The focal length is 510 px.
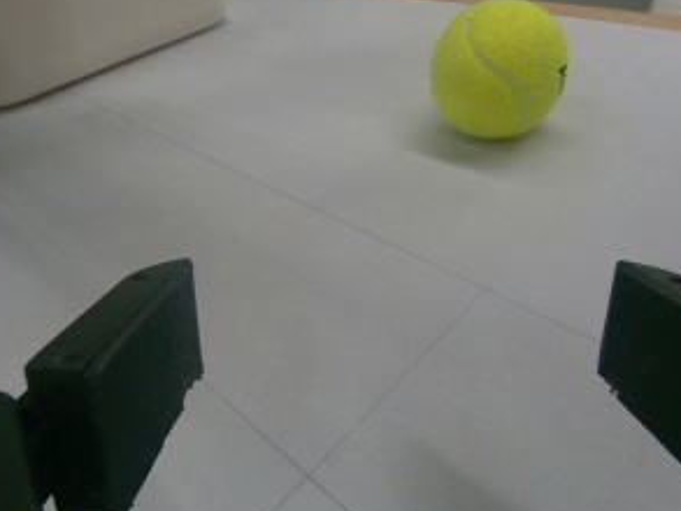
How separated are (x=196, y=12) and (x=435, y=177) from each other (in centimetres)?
30.6

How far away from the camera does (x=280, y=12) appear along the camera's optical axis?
487 mm

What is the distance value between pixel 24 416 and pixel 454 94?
0.223m

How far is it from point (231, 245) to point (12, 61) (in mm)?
247

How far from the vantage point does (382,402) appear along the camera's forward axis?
15.8 centimetres

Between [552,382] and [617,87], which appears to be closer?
[552,382]

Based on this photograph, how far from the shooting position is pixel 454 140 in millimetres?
273

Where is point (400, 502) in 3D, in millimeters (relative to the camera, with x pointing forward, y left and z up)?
(134, -16, -66)

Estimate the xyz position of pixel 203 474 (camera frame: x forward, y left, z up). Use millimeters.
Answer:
(146, 40, -64)

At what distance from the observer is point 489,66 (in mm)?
227

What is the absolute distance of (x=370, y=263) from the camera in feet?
0.679

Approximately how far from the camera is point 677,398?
79mm

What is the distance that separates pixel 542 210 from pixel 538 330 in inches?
2.77

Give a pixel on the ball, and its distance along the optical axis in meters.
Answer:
(498,70), 0.227 meters

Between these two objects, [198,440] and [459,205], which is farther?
[459,205]

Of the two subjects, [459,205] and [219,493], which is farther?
[459,205]

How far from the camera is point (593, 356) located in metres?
0.161

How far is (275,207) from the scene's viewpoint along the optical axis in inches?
9.61
